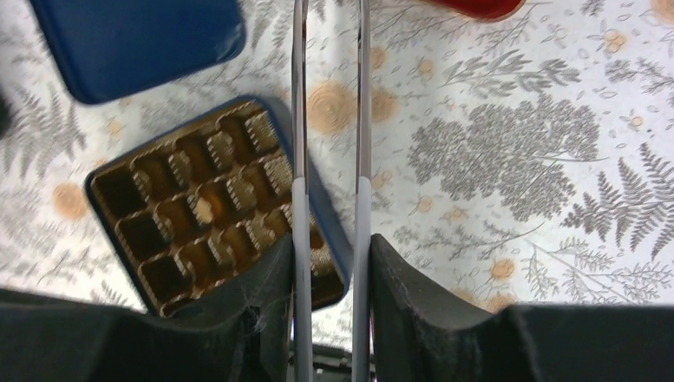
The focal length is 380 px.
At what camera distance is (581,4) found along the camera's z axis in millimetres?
290

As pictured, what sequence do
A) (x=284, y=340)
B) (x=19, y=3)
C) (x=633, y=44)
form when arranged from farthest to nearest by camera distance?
(x=19, y=3) > (x=633, y=44) > (x=284, y=340)

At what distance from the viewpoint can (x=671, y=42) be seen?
287mm

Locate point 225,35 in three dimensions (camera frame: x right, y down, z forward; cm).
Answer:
(-9.8, -13.7, 32.8)

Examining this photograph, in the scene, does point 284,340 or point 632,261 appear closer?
point 284,340

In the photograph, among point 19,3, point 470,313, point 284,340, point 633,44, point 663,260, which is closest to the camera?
point 470,313

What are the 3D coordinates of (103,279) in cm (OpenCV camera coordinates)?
(-25.4, 9.6, 40.2)

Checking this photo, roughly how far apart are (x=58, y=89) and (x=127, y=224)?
0.16 m

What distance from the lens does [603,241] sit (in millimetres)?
325

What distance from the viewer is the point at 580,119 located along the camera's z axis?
30.7 centimetres

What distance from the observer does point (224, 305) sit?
7.7 cm

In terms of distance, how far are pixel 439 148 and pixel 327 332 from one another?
0.695 ft

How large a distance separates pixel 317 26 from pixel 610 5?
9.01 inches

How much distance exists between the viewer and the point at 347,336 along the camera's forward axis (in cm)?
37.8

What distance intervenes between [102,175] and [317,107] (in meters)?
0.19

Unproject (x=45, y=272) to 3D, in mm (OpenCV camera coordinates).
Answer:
(-325, 91, 411)

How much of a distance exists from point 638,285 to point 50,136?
574 mm

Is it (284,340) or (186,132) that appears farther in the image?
(186,132)

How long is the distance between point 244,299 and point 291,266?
49 millimetres

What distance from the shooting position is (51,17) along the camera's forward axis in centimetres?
34.8

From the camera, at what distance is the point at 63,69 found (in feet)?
1.16

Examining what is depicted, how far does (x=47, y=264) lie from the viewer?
40.8 cm

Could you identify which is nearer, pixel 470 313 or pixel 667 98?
pixel 470 313
